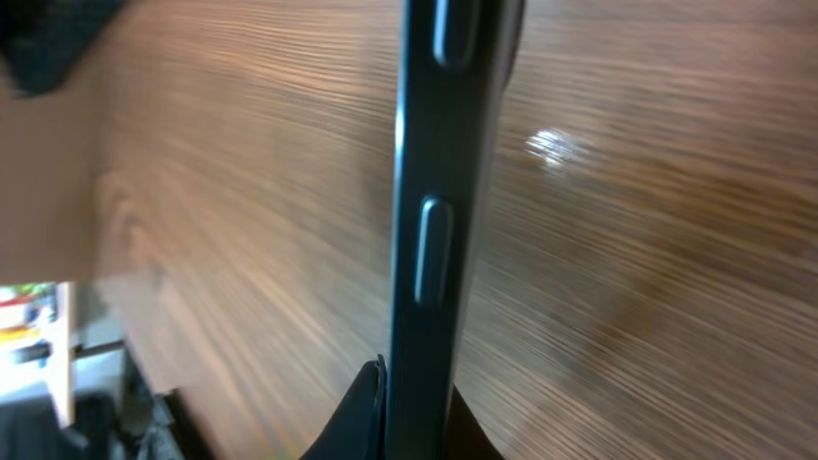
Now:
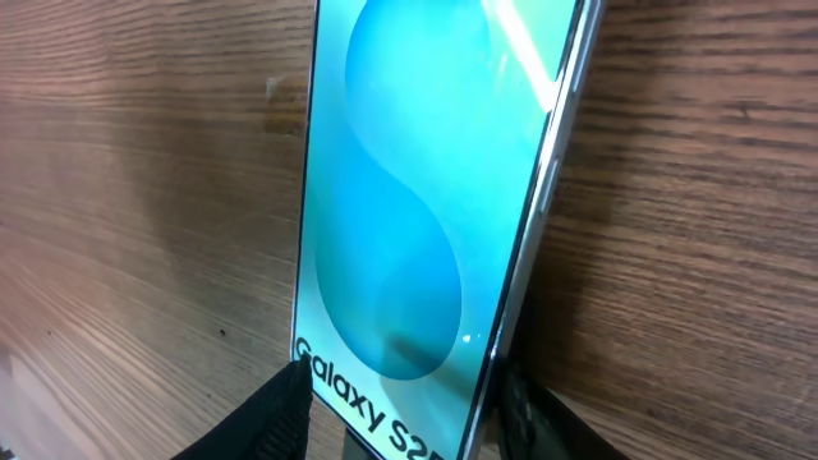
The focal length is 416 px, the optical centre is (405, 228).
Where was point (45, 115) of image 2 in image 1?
[282, 97]
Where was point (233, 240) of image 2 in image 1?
hidden
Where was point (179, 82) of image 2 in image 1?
hidden
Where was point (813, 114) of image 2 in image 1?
out of view
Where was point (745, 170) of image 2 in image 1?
out of view
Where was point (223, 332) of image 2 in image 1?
hidden
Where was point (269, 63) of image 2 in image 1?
[541, 114]
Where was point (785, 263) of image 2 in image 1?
out of view
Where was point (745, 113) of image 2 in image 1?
out of view
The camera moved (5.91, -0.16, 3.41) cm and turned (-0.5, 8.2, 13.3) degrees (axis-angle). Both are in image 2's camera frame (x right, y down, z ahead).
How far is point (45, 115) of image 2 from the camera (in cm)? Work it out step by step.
Match in image 1: (282, 97)
Lens distortion: small
Without the rotation = (282, 97) rotated by (0.5, -8.2, -13.3) degrees = (184, 126)
Parallax in x = 184 - 45 = 139 px
Pixels from centre = 184 - 405 = -221 px
Depth = (focal length * move right - pixels from centre * move ahead) / parallax = (416 * 5.91 - (-221) * 3.41) / 139 = (2458.56 - (-753.61)) / 139 = 3212.17 / 139 = 23.1 cm
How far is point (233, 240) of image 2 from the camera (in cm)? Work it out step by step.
Match in image 1: hidden, so can't triangulate
Depth: about 15.5 cm
